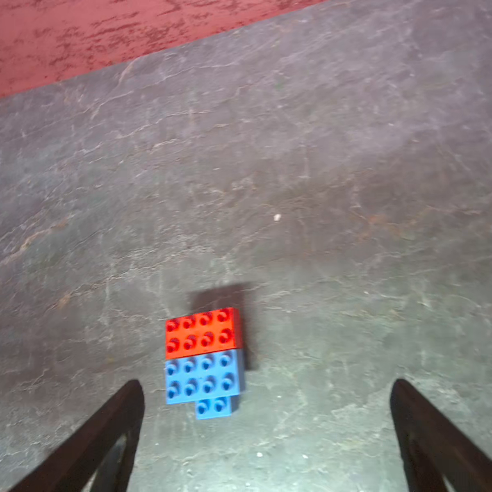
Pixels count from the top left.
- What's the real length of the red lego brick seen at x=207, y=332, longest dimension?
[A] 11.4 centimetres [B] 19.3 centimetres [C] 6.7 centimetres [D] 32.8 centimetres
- C
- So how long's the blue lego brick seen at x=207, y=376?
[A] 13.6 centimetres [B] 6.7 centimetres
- B
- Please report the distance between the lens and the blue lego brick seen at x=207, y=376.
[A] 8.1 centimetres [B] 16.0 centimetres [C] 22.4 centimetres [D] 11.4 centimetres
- C
